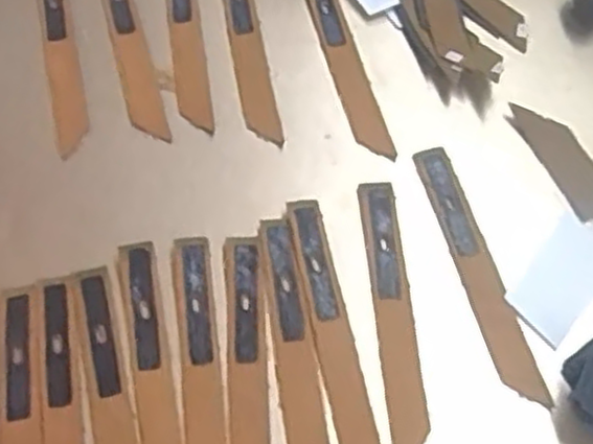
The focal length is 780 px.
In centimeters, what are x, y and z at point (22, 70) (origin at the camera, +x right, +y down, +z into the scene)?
(-14.1, -7.8, 39.8)

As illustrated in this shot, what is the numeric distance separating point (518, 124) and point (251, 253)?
0.148 metres

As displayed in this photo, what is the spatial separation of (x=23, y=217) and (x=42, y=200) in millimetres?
12

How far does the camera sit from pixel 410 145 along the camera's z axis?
38.0cm

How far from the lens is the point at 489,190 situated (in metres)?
0.371

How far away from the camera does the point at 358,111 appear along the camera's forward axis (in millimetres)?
389

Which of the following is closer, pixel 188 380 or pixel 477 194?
pixel 188 380

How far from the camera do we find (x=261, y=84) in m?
0.399

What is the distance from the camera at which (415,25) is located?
16.07 inches

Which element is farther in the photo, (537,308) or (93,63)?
(93,63)

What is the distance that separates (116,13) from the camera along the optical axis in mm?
416

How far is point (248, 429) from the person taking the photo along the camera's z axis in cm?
32.3

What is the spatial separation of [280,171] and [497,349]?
128 millimetres

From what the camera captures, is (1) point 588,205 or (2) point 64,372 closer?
(2) point 64,372

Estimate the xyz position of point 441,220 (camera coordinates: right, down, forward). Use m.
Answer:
(0.068, -0.001, 0.364)

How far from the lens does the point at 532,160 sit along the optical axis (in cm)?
37.8

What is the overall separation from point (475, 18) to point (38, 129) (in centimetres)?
23.3

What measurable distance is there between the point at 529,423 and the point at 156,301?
0.166m

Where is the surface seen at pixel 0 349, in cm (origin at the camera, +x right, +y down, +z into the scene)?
(-12.6, 5.4, 33.6)

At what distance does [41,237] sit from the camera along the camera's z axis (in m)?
0.359

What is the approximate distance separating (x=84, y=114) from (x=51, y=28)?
2.29 inches
